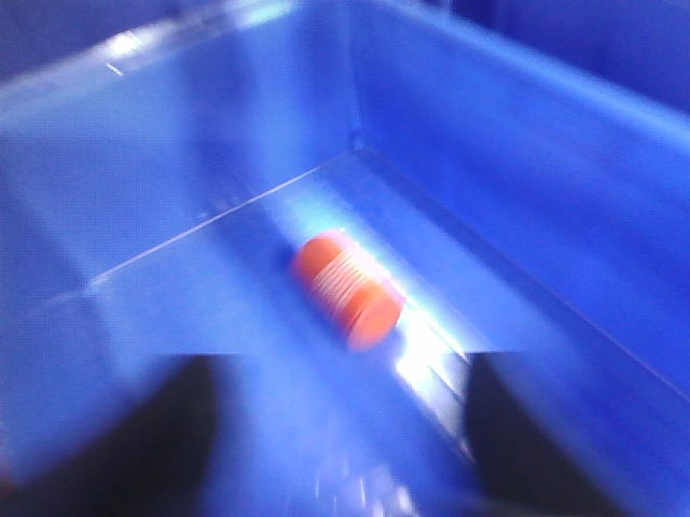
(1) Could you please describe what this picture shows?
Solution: A blurry view looks down into a blue bin with a small orange-red cylindrical object lying on its bottom, and two dark gripper fingers are visible at the lower edge.
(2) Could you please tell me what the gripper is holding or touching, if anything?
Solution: Nothing, as far as can be seen.
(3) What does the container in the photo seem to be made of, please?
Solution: It looks like plastic.
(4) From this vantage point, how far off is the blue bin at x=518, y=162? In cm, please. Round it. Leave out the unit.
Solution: 34
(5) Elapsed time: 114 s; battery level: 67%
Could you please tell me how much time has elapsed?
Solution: The elapsed time is 114 s.
